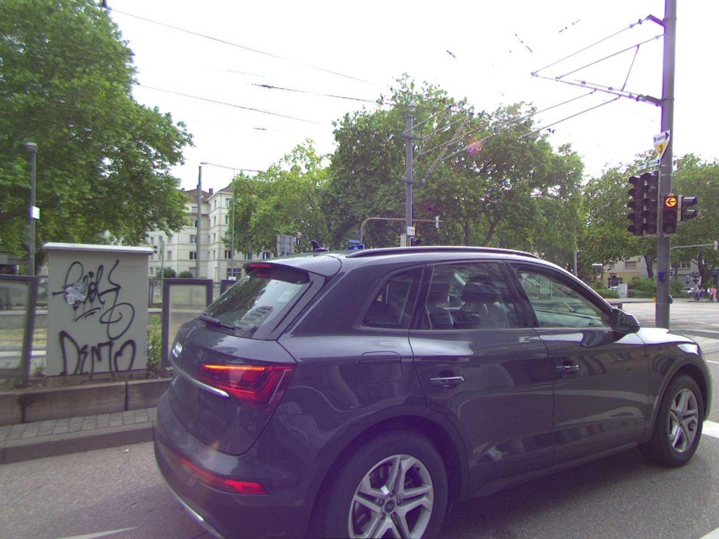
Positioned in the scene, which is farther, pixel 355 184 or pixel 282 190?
pixel 282 190

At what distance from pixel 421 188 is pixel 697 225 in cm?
4637

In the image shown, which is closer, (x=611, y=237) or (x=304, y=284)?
(x=304, y=284)

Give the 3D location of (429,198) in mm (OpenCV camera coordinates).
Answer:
(5918, -5745, 37286)

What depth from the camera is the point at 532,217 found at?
36.5 meters

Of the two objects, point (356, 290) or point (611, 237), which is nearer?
point (356, 290)

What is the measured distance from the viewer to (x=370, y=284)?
7.58ft

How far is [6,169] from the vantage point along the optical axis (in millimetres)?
22364

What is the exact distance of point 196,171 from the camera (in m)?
31.5

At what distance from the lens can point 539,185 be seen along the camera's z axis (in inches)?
1748

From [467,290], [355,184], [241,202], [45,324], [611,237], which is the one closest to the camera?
[467,290]

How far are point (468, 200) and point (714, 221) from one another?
44049mm

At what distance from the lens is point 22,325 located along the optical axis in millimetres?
3888

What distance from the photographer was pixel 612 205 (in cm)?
7219

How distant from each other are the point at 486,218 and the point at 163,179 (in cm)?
3133

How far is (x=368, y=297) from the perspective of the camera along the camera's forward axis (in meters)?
2.23

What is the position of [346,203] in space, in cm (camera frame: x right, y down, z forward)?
(-128, -648, 4552)

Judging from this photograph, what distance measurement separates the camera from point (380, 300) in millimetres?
2532

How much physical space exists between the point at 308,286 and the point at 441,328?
1628 mm

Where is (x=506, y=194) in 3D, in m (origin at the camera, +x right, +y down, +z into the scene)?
(12.55, -6.15, 37.57)

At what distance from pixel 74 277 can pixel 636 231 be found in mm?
10753

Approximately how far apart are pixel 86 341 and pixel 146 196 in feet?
101

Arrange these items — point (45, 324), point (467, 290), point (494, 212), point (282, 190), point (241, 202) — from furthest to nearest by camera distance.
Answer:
1. point (241, 202)
2. point (282, 190)
3. point (494, 212)
4. point (45, 324)
5. point (467, 290)
